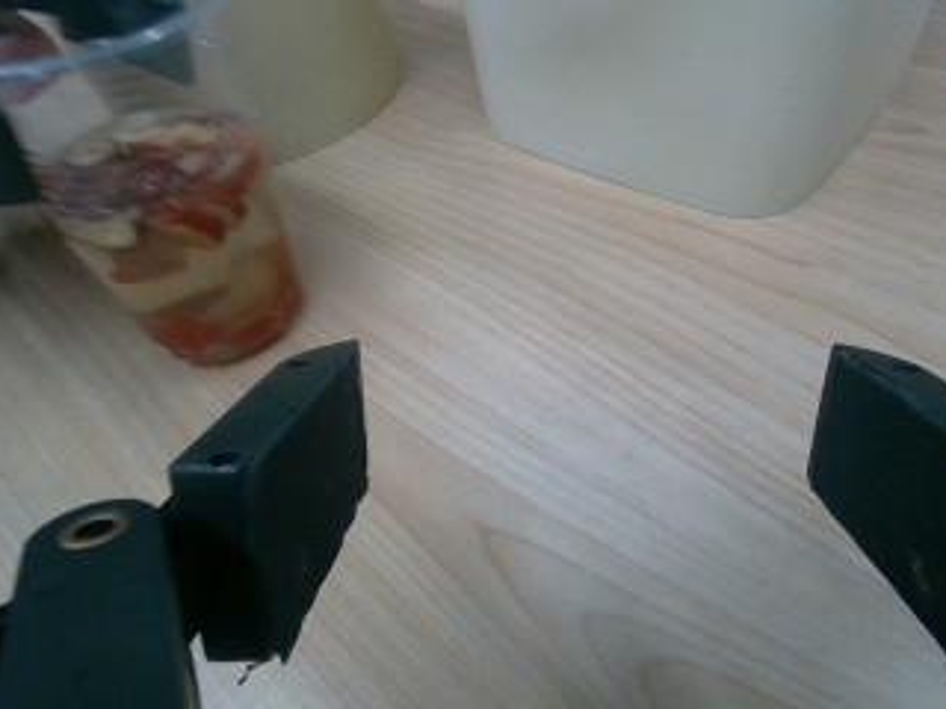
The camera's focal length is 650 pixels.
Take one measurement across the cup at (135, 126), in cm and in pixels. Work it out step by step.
Real size ≈ 5.7 cm
Endpoints: (47, 211), (220, 46)
Size in pixels = √((220 - 47)² + (211 - 46)²) = 239 px
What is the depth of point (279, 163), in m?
0.28
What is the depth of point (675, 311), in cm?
19.4
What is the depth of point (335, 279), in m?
0.22
